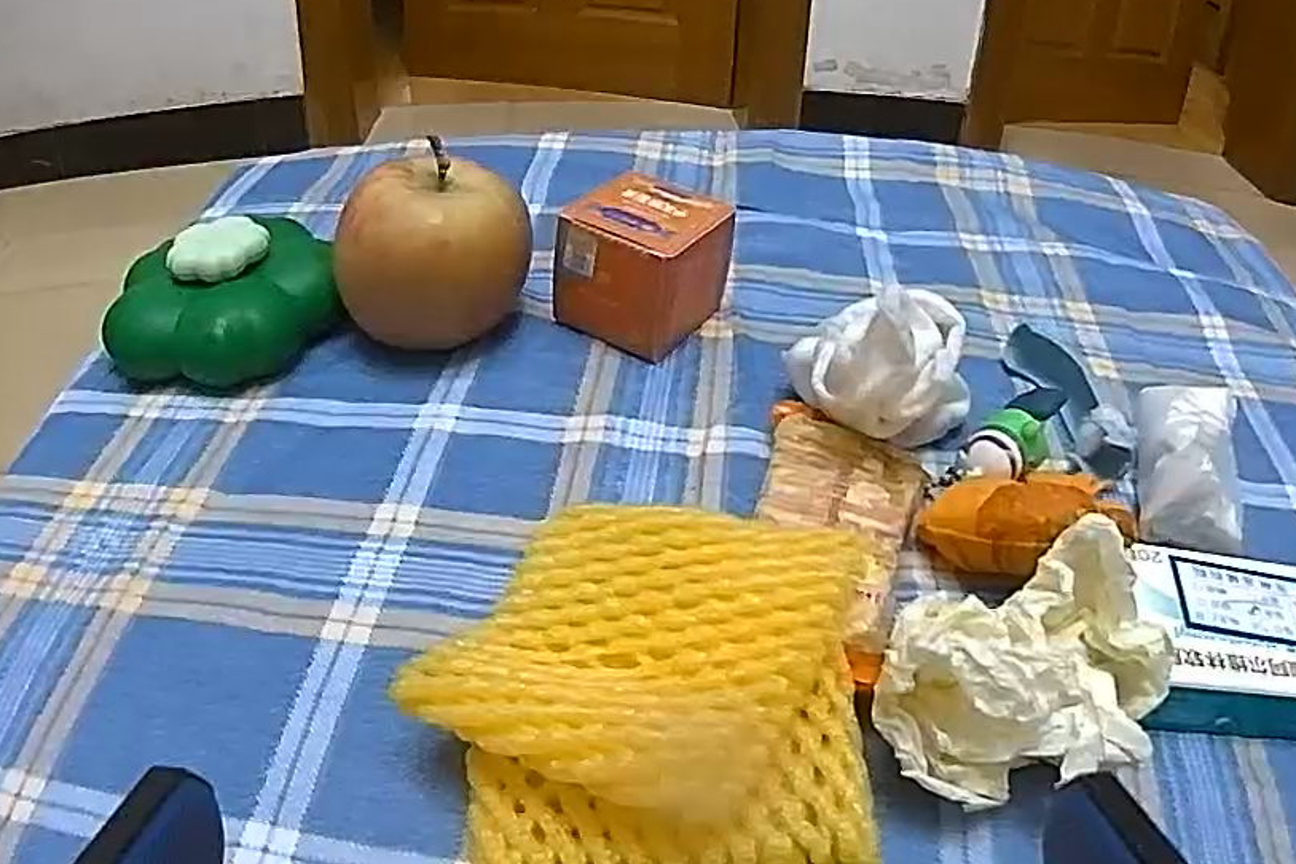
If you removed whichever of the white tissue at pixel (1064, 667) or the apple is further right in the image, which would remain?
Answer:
the apple
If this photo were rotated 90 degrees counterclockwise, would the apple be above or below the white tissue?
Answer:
below
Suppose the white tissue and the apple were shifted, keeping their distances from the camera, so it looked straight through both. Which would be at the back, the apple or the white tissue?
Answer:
the apple
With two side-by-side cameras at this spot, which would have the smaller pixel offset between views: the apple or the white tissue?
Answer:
the apple
